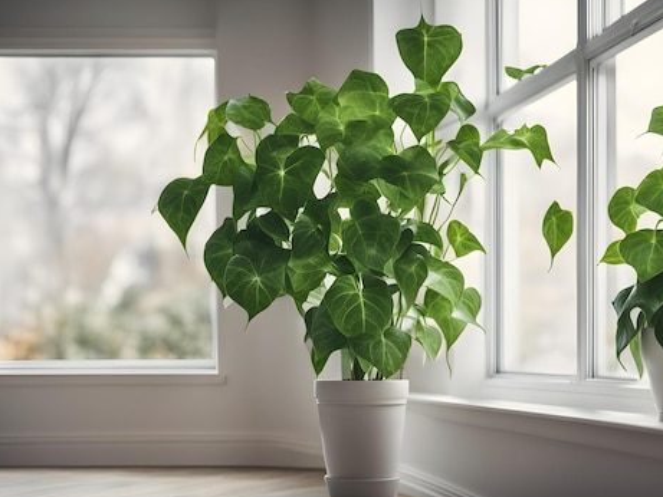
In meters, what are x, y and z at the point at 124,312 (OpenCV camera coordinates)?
(-0.95, 0.29, 5.05)

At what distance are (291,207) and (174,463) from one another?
2.24m

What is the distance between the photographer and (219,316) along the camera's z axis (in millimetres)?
4864

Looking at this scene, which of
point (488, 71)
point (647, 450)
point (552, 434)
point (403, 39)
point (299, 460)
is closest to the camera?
point (647, 450)

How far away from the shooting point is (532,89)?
3280 millimetres

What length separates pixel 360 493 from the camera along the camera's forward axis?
3232mm

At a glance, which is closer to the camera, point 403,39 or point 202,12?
point 403,39

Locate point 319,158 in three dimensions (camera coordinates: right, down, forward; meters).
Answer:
(-0.03, -0.24, 2.92)

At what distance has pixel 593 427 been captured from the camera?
2280 mm

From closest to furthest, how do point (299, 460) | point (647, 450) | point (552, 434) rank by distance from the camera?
point (647, 450)
point (552, 434)
point (299, 460)

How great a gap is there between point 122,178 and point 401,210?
92.5 inches

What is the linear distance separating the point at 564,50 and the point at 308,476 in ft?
6.57

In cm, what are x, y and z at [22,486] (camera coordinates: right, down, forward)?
(-113, 87, 405)

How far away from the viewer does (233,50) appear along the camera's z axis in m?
4.93

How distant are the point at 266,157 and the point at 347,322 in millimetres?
502

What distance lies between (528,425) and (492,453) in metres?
0.32

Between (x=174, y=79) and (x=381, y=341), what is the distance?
252 centimetres

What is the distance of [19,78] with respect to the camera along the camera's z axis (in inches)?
201

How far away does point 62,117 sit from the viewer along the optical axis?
5.11 meters

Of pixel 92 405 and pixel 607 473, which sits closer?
pixel 607 473

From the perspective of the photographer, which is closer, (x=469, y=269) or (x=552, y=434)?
(x=552, y=434)

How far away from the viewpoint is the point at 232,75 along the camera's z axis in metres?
4.91

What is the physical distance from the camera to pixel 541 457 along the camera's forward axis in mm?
2619
